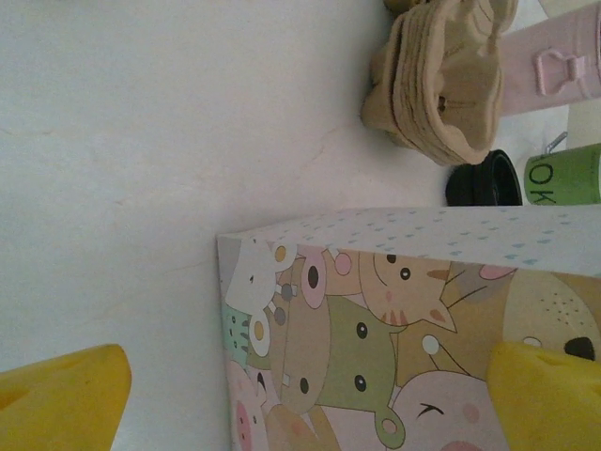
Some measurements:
As far as I can tell, the round black lid at [485, 178] is 13.7 in from the camera.
As far as I can tell, the spot at [67, 424] is 2.9 in from the camera.
As far as I can tell, the spot at [364, 241] is 5.9 in from the camera.
As far as I can tell, the spot at [254, 303] is 7.4 in from the camera.
As far as I can tell, the spot at [175, 140] is 7.9 in from the camera.
